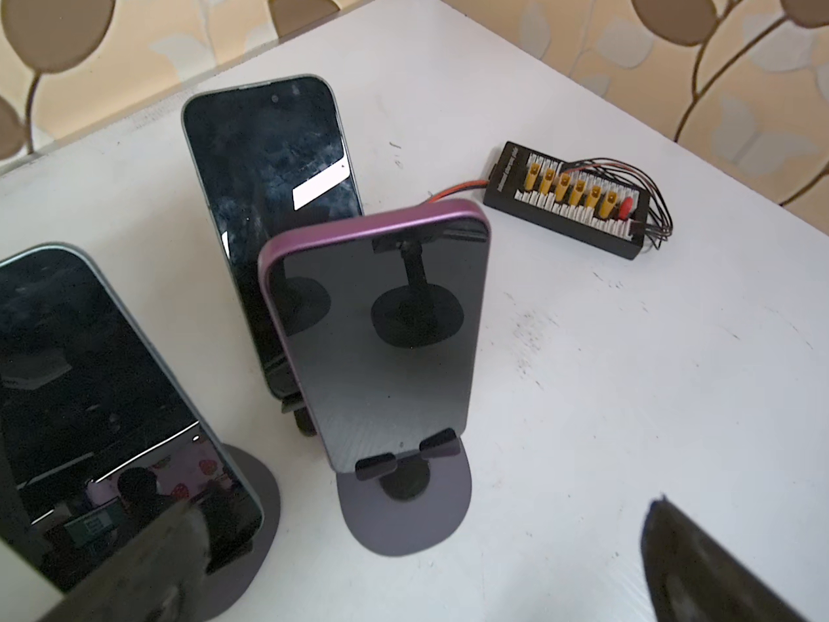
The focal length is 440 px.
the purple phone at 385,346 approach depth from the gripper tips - 3 in
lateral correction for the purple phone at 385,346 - left
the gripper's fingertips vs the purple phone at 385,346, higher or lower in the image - lower
